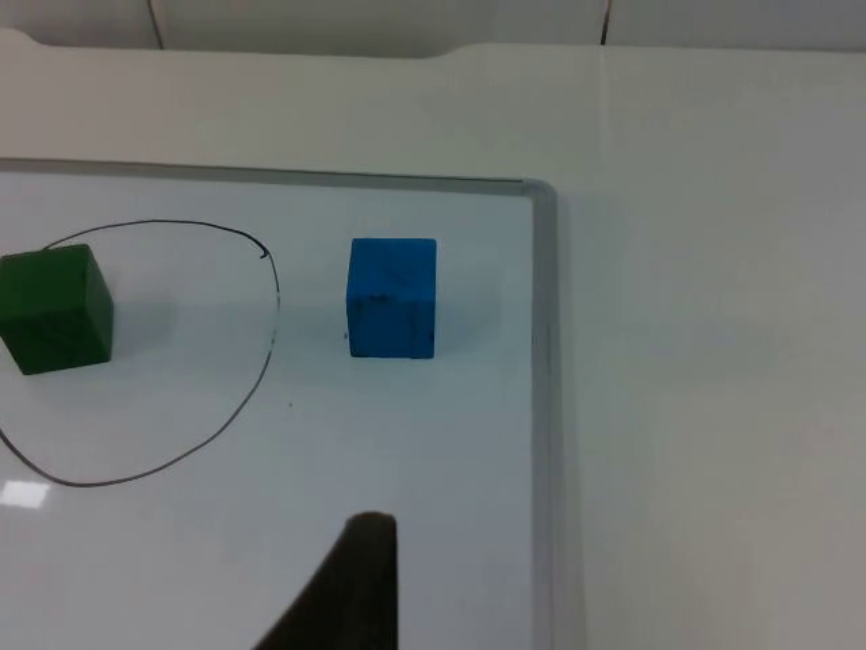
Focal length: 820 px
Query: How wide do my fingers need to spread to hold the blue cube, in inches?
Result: 1.9in.
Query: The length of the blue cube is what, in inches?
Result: 2.6in.
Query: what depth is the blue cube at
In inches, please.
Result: 17.3in.
